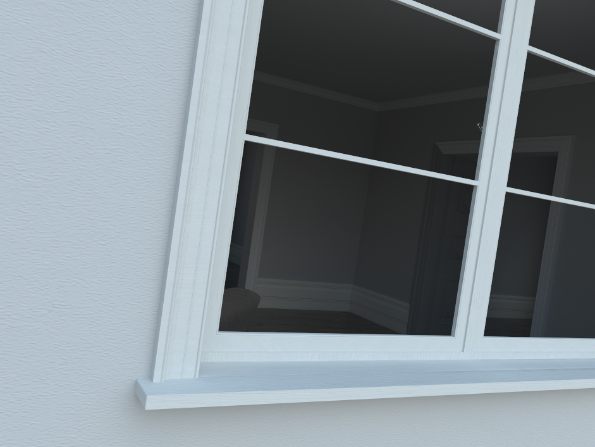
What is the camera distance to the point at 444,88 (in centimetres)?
601

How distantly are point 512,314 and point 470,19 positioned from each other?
6.10 metres

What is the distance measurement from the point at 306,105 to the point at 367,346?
5.22 meters

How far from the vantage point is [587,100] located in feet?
15.5

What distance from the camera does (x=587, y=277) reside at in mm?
4547

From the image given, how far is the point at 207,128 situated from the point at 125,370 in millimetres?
657

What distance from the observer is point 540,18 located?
373cm

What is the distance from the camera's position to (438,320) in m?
6.35

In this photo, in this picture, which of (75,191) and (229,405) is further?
(229,405)

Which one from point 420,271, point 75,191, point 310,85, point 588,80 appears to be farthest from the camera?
point 310,85

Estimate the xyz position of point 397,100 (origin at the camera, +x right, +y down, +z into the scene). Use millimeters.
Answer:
(1230, -1506, 6908)

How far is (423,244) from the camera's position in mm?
6274

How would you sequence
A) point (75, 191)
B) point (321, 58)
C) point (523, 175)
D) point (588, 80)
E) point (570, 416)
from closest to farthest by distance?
point (75, 191) < point (570, 416) < point (588, 80) < point (321, 58) < point (523, 175)

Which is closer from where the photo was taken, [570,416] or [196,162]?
[196,162]

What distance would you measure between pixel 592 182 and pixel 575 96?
0.79m

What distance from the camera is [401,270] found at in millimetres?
6596

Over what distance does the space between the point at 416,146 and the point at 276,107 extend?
1.72 metres

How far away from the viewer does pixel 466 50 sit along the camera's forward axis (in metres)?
4.62

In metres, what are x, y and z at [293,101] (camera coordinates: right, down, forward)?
(-0.05, -1.47, 6.76)

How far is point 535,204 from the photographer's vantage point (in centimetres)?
892

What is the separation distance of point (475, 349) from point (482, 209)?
0.55 meters

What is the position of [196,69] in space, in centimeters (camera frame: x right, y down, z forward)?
(-25, -39, 141)

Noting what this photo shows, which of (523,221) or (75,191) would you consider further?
(523,221)
